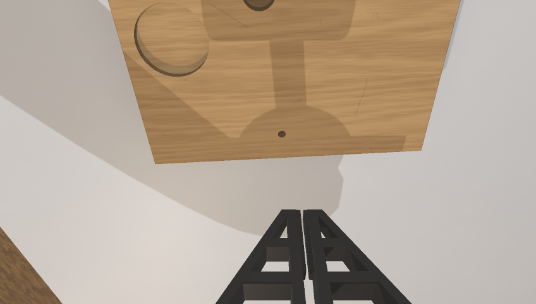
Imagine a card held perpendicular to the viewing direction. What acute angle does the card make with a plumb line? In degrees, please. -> 55°.
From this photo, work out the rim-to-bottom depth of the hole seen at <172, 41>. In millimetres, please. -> 4 millimetres.
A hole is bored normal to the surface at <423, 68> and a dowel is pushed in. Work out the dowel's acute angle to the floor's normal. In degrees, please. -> 0°.
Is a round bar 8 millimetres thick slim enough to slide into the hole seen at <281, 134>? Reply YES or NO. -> NO.
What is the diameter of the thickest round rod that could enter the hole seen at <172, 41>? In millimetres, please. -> 35 millimetres.
